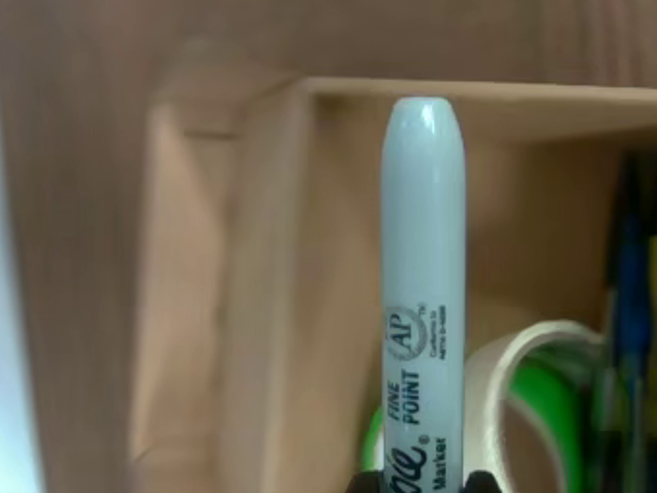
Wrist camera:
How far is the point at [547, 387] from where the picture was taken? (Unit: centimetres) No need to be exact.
roughly 23 centimetres

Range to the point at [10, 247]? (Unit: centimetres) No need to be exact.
roughly 47 centimetres

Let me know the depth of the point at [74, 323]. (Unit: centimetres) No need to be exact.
roughly 43 centimetres

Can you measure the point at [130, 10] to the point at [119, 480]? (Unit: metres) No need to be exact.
roughly 0.29 metres

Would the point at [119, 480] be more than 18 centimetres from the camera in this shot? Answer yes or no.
yes

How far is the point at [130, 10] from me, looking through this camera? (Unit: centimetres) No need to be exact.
roughly 40 centimetres

